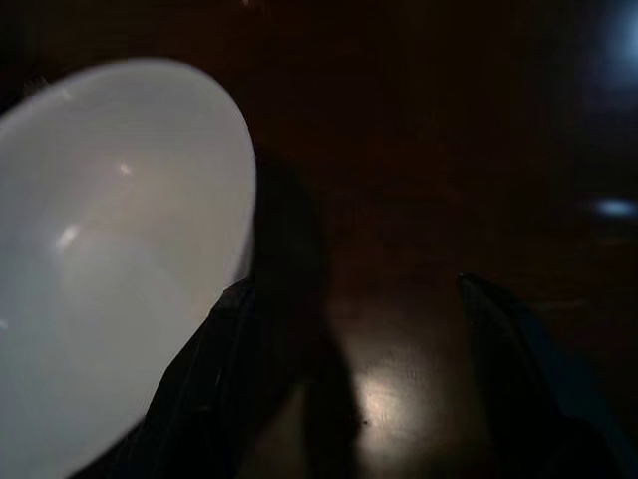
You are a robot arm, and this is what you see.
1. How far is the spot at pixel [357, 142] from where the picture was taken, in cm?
17.2 centimeters
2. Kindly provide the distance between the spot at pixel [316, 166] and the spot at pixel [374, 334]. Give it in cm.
7.7 centimeters
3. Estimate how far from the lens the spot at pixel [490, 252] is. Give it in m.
0.135 meters
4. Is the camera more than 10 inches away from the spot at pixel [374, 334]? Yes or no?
no
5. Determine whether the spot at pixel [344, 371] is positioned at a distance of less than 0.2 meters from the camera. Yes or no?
yes
